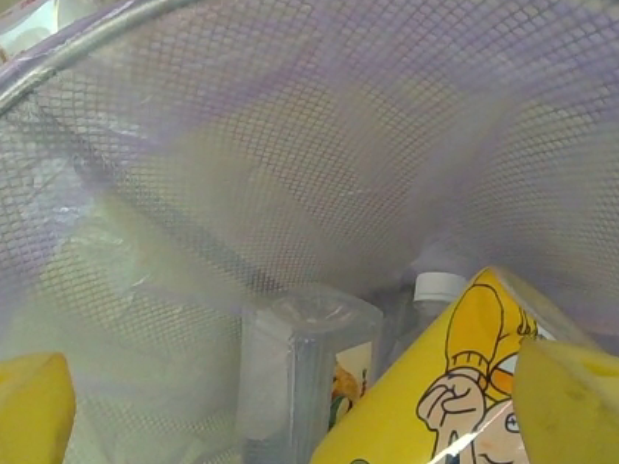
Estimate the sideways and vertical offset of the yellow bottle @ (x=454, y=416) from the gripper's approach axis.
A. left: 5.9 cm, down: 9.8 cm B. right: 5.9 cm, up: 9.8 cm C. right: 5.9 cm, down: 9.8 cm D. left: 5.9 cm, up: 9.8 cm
C

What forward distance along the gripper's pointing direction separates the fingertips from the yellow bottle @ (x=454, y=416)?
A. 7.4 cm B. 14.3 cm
A

